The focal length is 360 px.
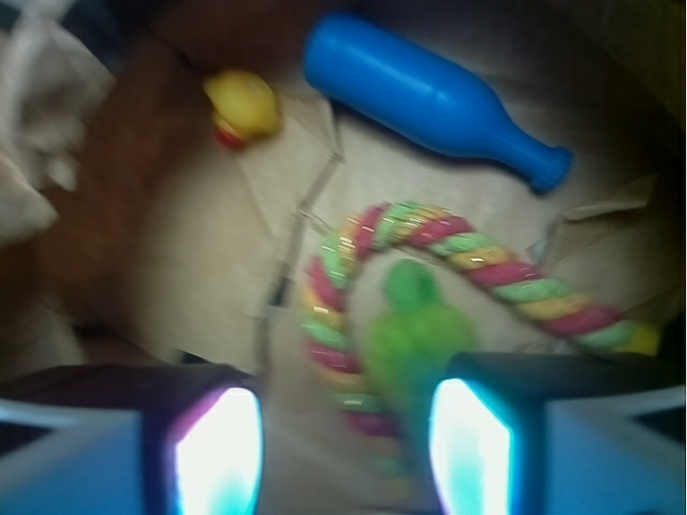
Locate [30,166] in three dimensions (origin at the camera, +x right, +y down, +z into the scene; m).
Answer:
(-0.100, -0.033, 0.112)

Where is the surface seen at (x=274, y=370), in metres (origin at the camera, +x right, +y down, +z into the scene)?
(-0.024, 0.049, 0.161)

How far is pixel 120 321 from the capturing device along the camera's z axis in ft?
0.586

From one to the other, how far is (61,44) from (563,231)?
18.9 cm

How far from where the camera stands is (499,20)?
131mm

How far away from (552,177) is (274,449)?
0.163 m

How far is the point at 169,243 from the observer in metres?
0.175

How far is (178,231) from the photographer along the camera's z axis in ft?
0.573

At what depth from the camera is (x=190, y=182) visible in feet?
0.572

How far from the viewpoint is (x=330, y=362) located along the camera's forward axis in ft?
0.492

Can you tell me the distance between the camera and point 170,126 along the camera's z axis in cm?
17.5

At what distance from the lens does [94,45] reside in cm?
10.6

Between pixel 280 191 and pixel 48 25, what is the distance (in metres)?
0.102

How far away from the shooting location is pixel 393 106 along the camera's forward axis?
13.3cm

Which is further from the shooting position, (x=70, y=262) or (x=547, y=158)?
(x=70, y=262)

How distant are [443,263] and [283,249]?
0.070 m

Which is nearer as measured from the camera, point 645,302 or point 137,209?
point 645,302

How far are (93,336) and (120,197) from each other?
7.4cm

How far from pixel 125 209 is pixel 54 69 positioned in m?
0.085

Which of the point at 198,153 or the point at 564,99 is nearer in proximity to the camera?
the point at 564,99

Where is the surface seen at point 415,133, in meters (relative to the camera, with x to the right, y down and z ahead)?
(0.034, -0.050, 0.135)
